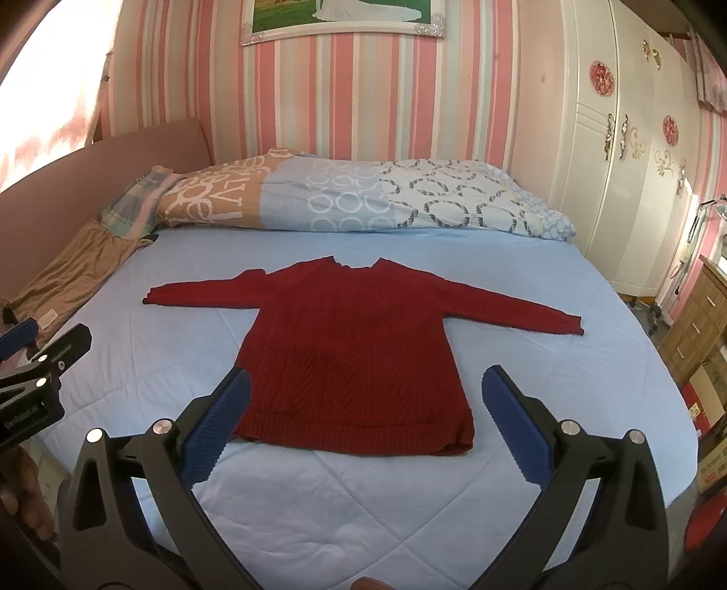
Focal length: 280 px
* **point (317, 287)-to-point (383, 208) depth gap (centimeters):** 26.4
* **less depth (point (286, 425) vs point (177, 298)):** point (286, 425)
* **real distance point (177, 298) to point (383, 208) (centimeters):** 71.4
* **more remote of point (438, 413) and point (522, 320):** point (522, 320)
* **point (542, 140) depth estimate (centimeters):** 116.3
